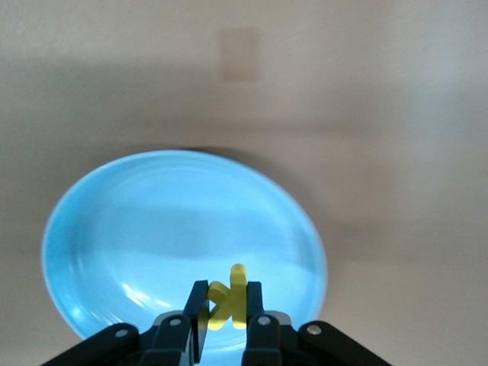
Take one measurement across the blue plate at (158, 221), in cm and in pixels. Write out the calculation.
Real size: about 18.4 cm
Edges: (43, 249), (316, 233)
Size in pixels = sqrt((316 - 43)^2 + (249 - 233)^2) = 273 px
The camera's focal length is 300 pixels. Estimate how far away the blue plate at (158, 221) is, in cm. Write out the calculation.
Distance from the camera = focal length * real size / size in pixels = 300 * 18.4 / 273 = 20.2 cm
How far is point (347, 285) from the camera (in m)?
0.239
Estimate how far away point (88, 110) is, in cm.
19.1
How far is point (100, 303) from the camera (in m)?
0.235
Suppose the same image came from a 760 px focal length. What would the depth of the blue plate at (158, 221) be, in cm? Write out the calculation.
Distance from the camera = focal length * real size / size in pixels = 760 * 18.4 / 273 = 51.2 cm
